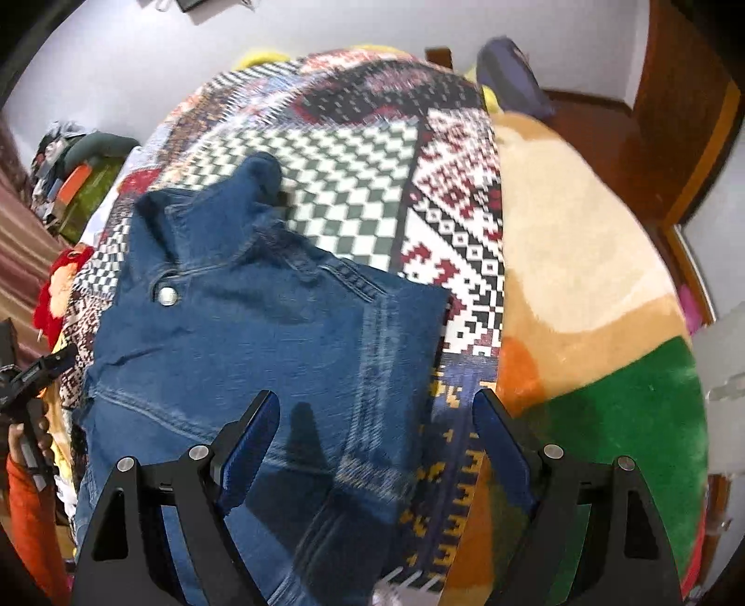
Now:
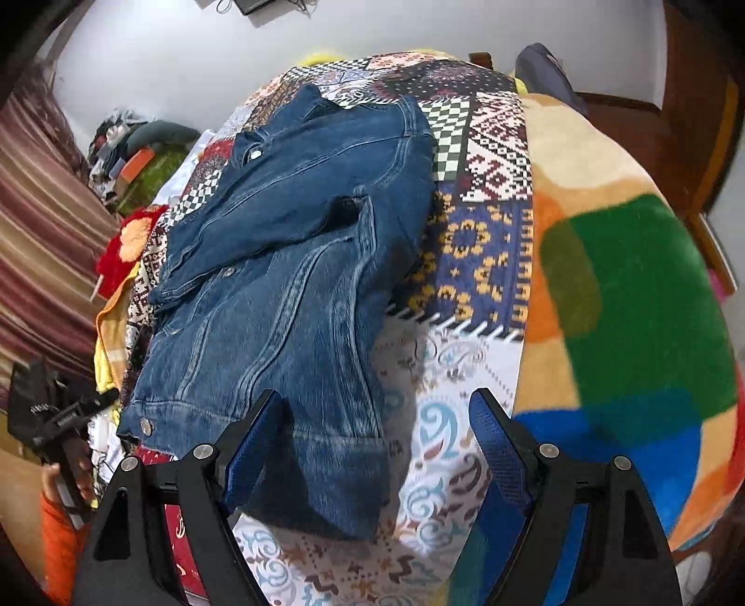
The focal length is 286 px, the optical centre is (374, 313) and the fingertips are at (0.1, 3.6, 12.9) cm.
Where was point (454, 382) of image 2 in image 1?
out of view
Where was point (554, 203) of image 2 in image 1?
[530, 365]
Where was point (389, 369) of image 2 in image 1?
out of view
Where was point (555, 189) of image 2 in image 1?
[536, 335]
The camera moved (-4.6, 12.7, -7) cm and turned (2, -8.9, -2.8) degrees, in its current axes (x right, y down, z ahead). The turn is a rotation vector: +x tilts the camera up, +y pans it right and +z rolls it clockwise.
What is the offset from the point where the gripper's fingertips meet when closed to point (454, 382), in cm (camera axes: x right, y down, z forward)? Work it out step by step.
Match in image 1: out of view, so can't triangulate
Depth by eye ≈ 13.8 cm
Right of the camera ≈ 4.0 cm
Down from the camera ≈ 3.5 cm
From the fingertips = (right, down, depth) − fingertips = (4.0, 3.5, 13.8) − (0.1, 3.6, 12.9) = (3.9, -0.1, 0.9) cm
If I closed now, would that point be between the fingertips? maybe
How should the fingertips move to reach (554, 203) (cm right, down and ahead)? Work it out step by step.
Match in image 1: (530, 365)
Lens distortion: too large to triangulate
Depth by eye ≈ 18.8 cm
Right of the camera ≈ 14.7 cm
Down from the camera ≈ -9.0 cm
From the fingertips = (right, down, depth) − fingertips = (14.7, -9.0, 18.8) − (0.1, 3.6, 12.9) = (14.6, -12.6, 5.9) cm
If I closed now, would that point be between the fingertips? no
